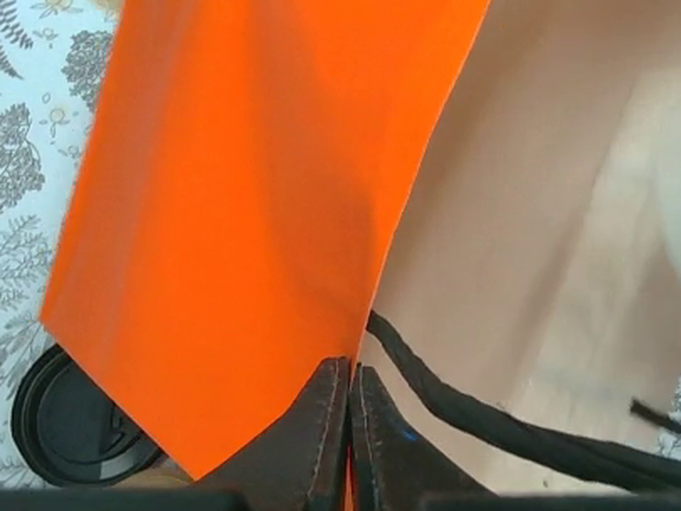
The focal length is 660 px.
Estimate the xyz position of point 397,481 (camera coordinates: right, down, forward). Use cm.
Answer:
(0.7, 2.8, 7.9)

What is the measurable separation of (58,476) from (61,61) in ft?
0.862

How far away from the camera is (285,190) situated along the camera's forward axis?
0.185m

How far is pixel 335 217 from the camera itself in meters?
0.166

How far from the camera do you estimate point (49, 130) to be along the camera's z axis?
43.1 centimetres

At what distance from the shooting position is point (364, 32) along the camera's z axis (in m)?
0.166

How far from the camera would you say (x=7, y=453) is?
0.393m

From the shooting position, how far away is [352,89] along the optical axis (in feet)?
0.544

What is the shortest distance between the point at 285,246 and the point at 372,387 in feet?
0.229

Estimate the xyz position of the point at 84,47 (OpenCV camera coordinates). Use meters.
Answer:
(-0.167, -0.135, 0.443)

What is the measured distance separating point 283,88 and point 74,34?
0.316 m

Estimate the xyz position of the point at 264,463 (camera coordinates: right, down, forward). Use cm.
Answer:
(-1.0, 2.7, 8.6)

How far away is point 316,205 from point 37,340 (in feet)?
0.986

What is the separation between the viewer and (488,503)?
0.107 feet

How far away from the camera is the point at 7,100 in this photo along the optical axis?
0.434m

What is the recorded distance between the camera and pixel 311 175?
17.5cm
